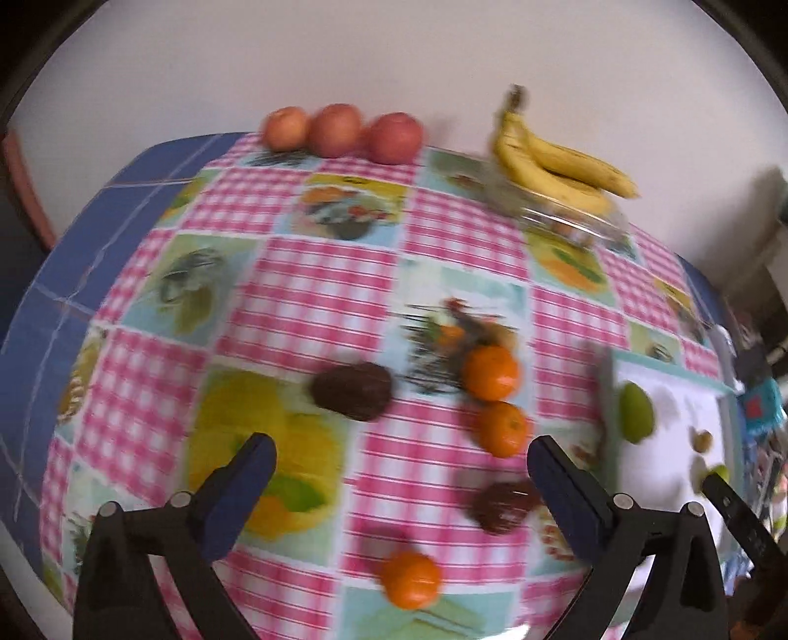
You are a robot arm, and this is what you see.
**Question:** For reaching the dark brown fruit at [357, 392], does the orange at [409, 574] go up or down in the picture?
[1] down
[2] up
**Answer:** [2] up

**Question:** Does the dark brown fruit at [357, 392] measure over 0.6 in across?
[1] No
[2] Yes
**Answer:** [2] Yes

